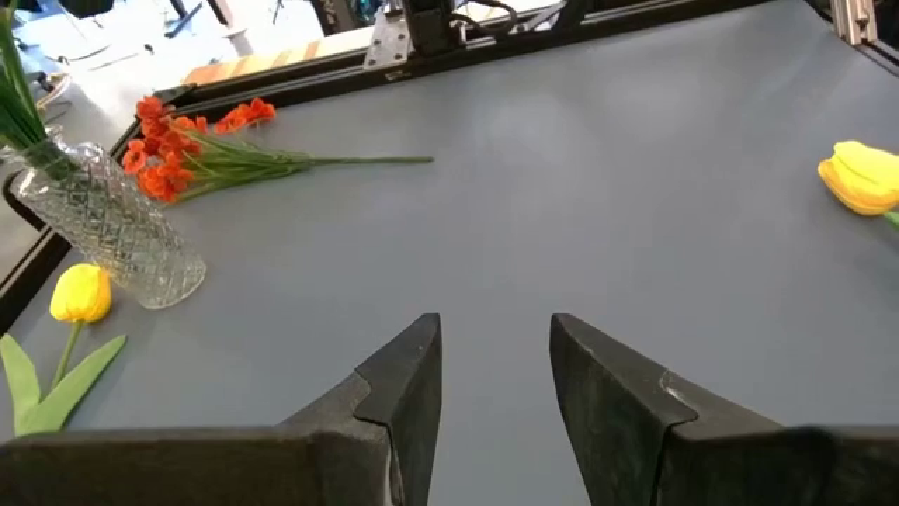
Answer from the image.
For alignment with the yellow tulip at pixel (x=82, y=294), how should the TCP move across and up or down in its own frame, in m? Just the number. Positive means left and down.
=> [0.285, 0.083]
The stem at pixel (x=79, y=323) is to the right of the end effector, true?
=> No.
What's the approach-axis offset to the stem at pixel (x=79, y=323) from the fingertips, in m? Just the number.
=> 0.201
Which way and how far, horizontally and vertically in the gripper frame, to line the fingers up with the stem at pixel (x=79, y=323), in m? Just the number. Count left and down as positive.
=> [0.291, 0.106]
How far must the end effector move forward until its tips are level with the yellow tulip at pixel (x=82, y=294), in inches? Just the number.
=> 8.0
